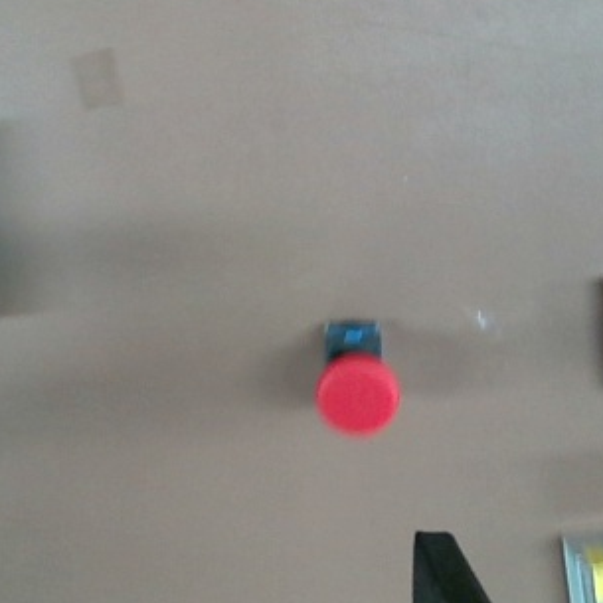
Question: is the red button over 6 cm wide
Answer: no

